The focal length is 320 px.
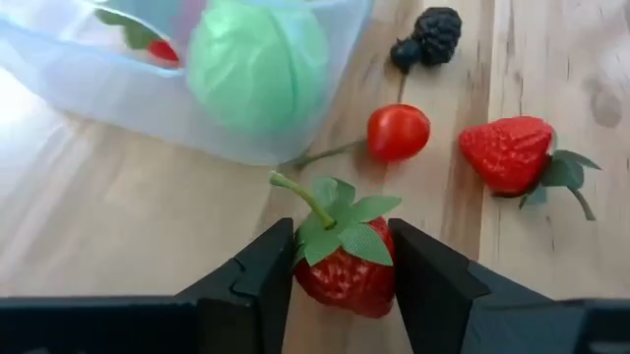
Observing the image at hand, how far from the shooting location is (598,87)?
0.576 feet

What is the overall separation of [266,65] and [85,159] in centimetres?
8.1

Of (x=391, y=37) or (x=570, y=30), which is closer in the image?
(x=391, y=37)

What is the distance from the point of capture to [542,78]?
0.172m

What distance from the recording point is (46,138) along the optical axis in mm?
122

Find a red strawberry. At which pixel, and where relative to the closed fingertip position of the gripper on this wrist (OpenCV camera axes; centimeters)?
(343, 267), offset (-0.3, 0.4, -2.5)

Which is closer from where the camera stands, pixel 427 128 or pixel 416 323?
pixel 416 323

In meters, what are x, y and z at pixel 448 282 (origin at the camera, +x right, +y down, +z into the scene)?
(0.028, 0.022, 0.067)

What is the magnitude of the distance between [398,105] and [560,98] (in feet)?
0.353

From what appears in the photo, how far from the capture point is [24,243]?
0.106 m

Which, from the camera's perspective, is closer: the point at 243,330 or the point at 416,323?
the point at 243,330

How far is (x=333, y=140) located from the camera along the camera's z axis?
13.8 cm

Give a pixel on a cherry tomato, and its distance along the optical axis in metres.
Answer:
(398, 132), 0.120 metres

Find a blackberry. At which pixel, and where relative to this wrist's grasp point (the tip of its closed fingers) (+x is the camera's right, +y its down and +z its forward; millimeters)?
(432,36), offset (45, -88, 43)

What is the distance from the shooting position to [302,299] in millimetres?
110

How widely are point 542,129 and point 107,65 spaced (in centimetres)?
18.0

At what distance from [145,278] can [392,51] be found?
14.5 cm

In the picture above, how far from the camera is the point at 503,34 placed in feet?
0.601

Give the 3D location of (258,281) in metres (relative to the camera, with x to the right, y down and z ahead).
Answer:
(-0.012, 0.020, 0.064)

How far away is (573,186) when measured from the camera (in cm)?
11.2
